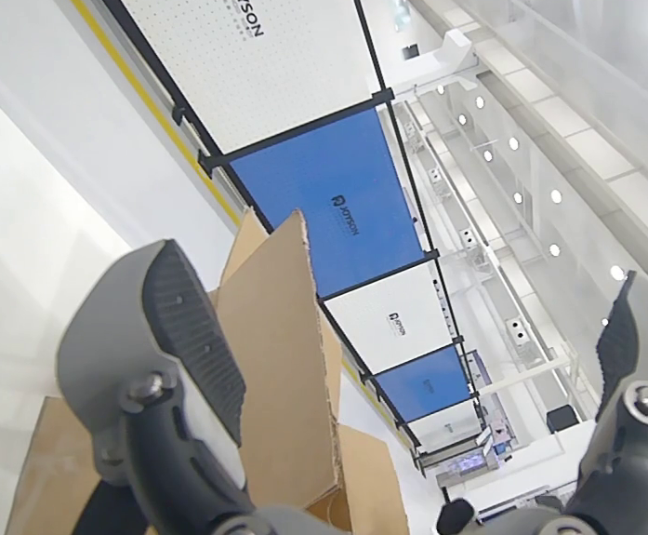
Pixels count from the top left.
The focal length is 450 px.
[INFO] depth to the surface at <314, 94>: 2.53 m
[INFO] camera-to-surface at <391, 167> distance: 2.93 m
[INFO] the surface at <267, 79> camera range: 2.45 m
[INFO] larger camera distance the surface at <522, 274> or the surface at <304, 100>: the surface at <522, 274>
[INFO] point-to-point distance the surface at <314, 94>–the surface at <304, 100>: 0.07 m
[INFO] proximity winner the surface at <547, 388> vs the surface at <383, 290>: the surface at <383, 290>
